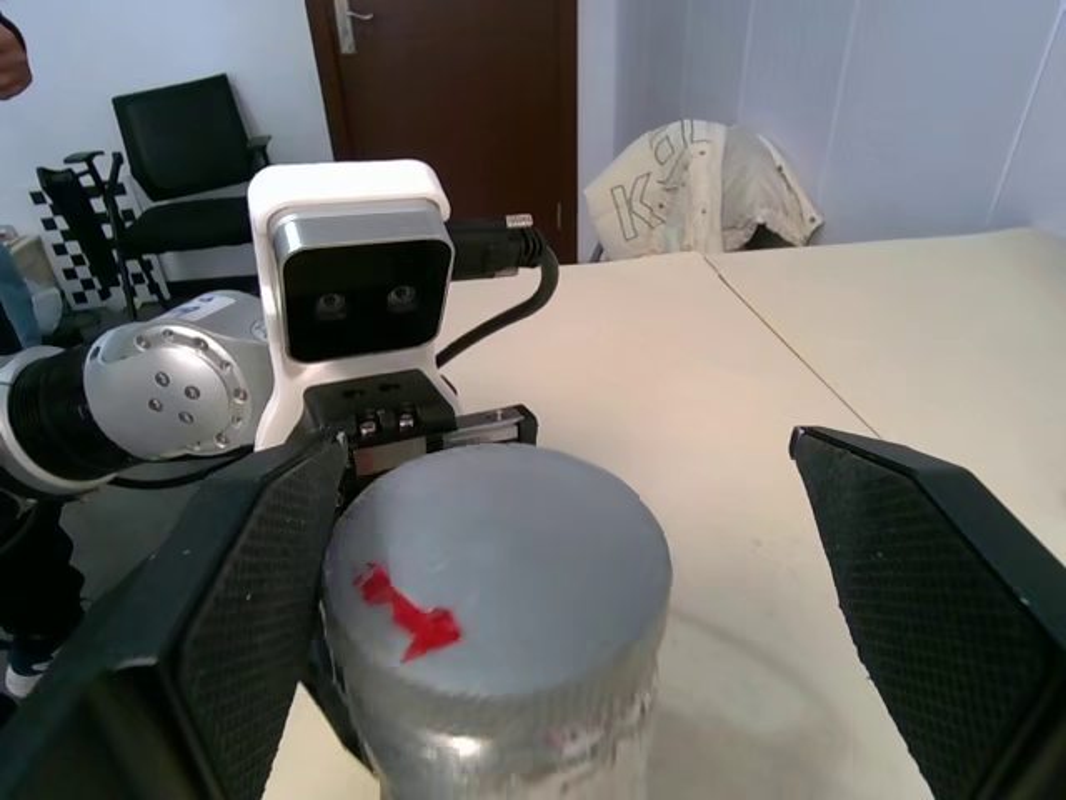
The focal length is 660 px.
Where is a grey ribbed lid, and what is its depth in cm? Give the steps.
Position in the image: (523, 540)
Edges: (327, 570), (670, 570)
Size in pixels = 670 - 327 = 343 px
Physical size ≈ 4.8 cm
Distance from the camera = focal length × physical size / size in pixels = 660 × 4.8 / 343 = 9.2 cm
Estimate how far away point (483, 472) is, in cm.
10.3
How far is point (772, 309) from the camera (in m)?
0.59
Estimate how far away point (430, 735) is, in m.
0.08
